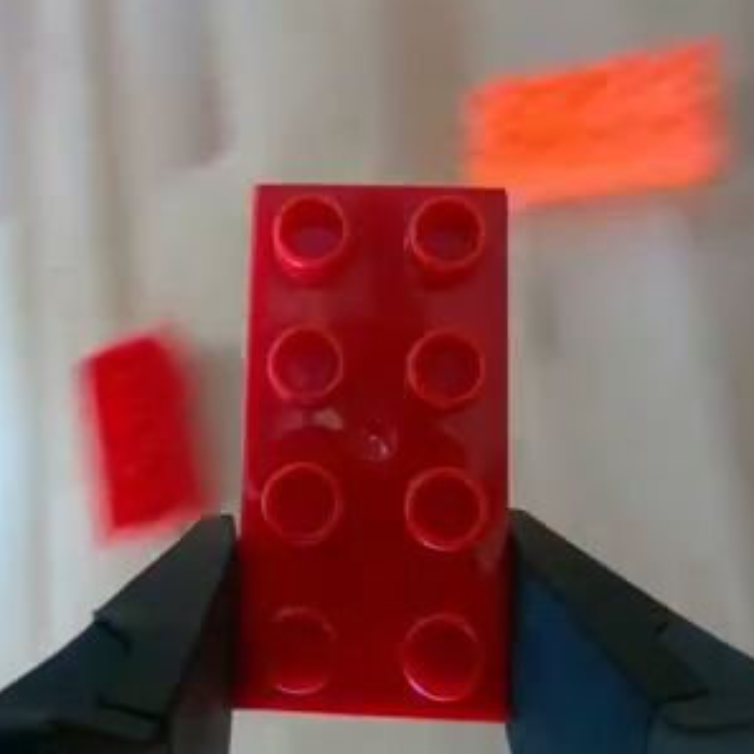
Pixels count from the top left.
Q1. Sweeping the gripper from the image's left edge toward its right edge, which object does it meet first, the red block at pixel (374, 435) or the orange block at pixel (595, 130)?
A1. The red block.

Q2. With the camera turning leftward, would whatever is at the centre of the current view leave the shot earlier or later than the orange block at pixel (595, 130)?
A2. Later.

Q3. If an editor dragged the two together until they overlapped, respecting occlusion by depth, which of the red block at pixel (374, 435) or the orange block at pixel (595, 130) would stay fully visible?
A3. The red block.

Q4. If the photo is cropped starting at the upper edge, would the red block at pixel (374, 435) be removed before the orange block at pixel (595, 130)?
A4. No.

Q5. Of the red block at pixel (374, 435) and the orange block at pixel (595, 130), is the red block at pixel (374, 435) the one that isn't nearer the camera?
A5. No.

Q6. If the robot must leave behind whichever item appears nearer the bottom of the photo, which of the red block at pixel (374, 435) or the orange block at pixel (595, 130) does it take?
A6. The orange block.

